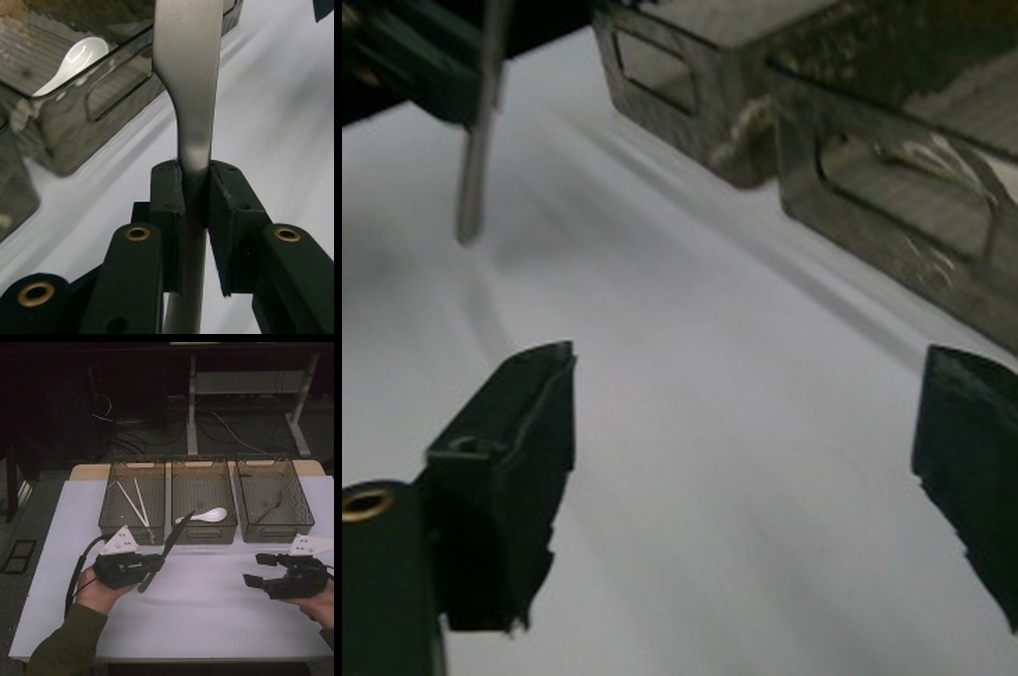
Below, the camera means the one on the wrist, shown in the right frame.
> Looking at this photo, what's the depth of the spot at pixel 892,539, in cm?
18.5 cm
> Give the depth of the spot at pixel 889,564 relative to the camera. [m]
0.180 m
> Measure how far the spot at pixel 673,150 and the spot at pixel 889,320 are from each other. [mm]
184 mm
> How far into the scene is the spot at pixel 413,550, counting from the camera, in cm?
5.8 cm
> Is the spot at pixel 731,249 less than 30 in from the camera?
yes
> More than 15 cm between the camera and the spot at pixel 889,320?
yes
